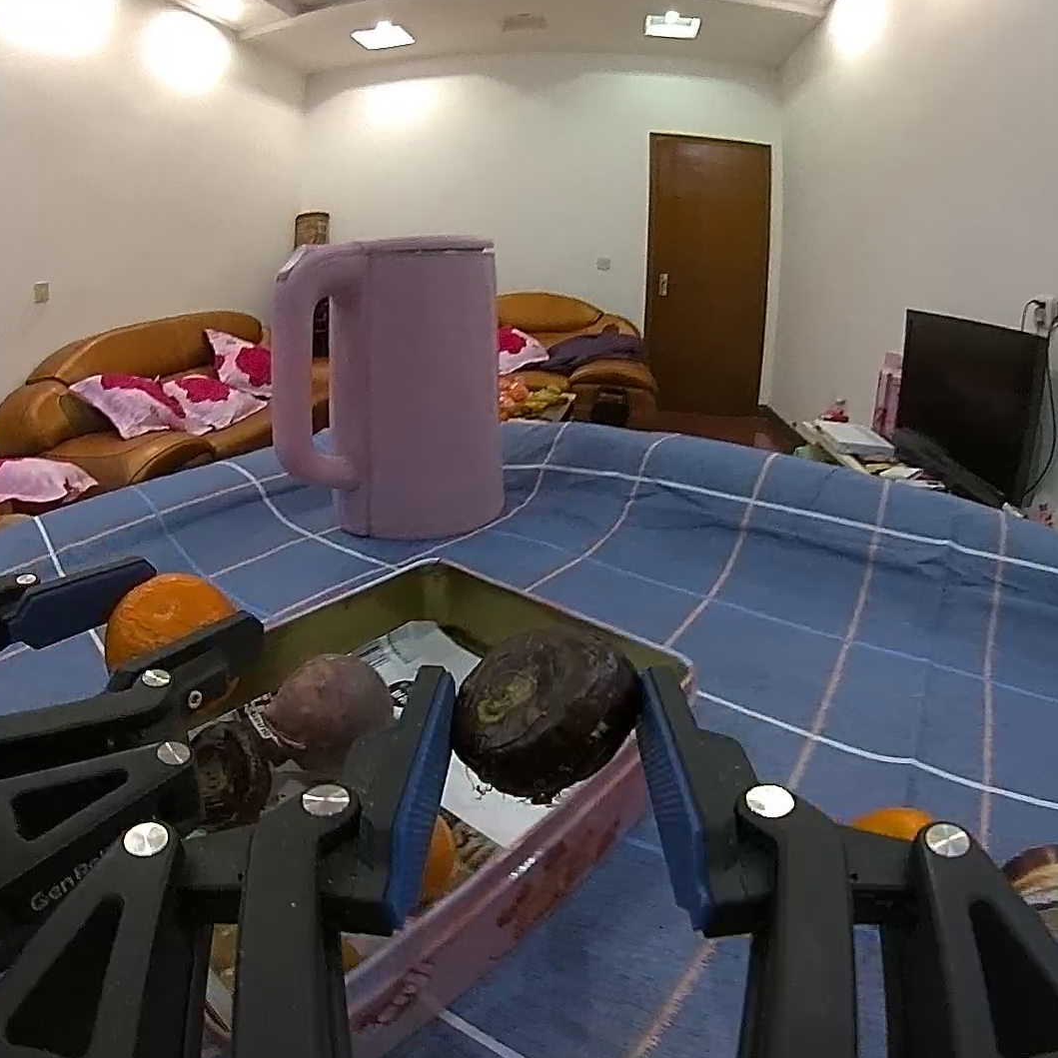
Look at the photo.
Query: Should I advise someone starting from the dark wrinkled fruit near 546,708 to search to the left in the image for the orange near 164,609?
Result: Yes
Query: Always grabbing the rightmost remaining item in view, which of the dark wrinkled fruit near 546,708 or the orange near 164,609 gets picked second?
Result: The orange
